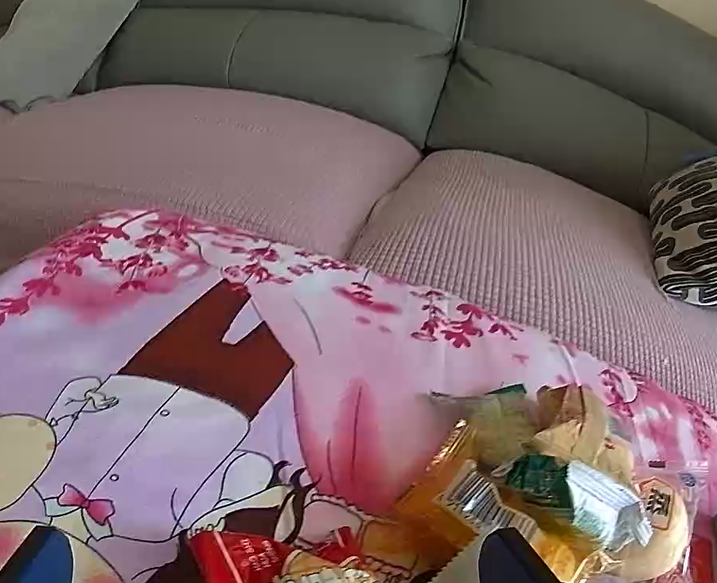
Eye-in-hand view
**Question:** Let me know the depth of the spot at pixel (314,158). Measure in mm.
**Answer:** 654mm

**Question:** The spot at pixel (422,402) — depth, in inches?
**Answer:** 11.0in

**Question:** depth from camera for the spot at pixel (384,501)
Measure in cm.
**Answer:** 22.0cm

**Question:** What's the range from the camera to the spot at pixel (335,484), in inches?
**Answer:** 8.5in

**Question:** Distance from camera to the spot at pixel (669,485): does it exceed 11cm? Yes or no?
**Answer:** Yes

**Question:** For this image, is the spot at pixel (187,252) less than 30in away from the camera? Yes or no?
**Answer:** Yes

